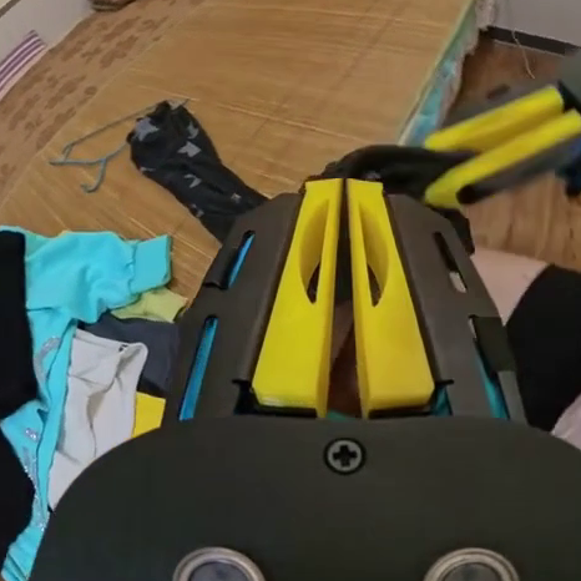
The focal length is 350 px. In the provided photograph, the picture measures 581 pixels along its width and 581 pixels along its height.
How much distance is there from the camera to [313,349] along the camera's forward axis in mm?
76

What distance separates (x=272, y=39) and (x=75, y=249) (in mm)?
711

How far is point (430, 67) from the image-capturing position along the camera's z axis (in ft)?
1.958

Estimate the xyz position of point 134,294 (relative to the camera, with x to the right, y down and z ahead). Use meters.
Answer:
(-0.256, 0.018, 0.563)

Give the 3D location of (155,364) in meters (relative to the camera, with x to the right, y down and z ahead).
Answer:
(-0.205, 0.119, 0.529)

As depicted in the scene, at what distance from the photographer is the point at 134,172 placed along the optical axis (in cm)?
72.3

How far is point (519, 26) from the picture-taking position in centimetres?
102.0

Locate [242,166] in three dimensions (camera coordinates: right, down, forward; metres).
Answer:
(-0.096, -0.229, 0.637)

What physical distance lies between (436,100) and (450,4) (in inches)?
14.51

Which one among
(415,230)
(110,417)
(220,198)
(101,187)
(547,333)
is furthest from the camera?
(101,187)

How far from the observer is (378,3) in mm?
723

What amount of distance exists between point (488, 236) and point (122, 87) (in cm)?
122.8

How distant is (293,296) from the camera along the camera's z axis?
85 millimetres

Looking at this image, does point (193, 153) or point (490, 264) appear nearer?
point (490, 264)

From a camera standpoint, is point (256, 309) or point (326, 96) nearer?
point (256, 309)

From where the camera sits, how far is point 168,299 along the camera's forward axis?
22.02 inches

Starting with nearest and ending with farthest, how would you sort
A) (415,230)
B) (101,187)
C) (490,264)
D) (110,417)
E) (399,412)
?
(399,412)
(415,230)
(490,264)
(110,417)
(101,187)

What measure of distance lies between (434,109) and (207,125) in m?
0.503

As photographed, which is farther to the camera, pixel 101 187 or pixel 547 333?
pixel 101 187

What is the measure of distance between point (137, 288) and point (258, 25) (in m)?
0.808

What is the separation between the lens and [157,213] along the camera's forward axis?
2.150ft

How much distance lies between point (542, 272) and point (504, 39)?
59.30 inches

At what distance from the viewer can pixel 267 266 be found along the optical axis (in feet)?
0.295
